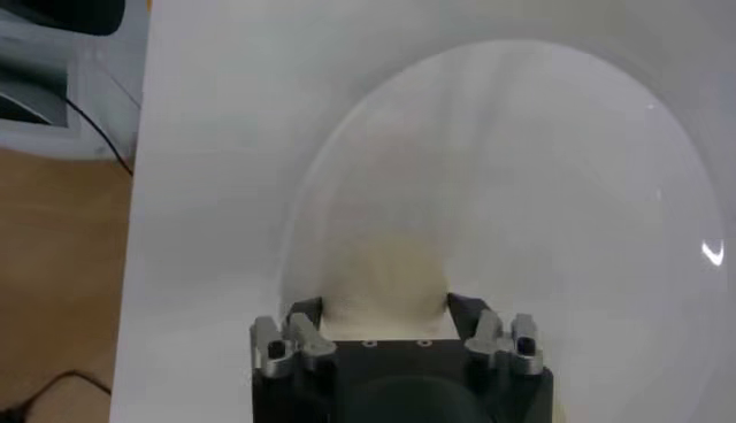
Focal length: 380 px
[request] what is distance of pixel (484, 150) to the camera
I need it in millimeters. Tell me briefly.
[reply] The depth of pixel (484, 150) is 251 mm.
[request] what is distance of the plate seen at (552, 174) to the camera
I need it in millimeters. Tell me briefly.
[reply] The depth of the plate seen at (552, 174) is 261 mm.
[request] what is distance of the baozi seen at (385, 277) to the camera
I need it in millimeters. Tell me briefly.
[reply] The depth of the baozi seen at (385, 277) is 257 mm.
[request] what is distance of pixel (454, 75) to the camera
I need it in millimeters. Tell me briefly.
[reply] The depth of pixel (454, 75) is 230 mm.
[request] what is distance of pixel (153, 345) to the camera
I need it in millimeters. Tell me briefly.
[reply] The depth of pixel (153, 345) is 230 mm.
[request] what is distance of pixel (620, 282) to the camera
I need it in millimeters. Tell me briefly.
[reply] The depth of pixel (620, 282) is 276 mm.
